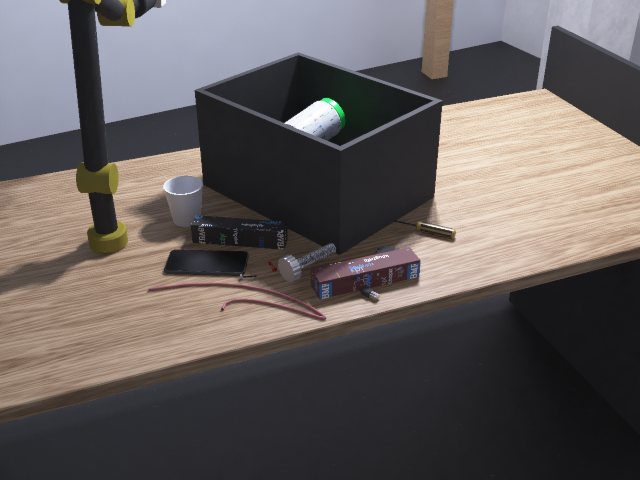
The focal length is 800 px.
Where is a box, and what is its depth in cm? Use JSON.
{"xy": [364, 272], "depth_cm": 141.0}
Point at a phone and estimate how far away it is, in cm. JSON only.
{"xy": [207, 262], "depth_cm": 148.8}
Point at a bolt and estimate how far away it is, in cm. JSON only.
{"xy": [295, 266], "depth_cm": 142.4}
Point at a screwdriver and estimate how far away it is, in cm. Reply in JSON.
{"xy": [433, 229], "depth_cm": 156.9}
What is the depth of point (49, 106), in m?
3.59
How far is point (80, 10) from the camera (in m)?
1.35
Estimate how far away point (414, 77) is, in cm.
423.3
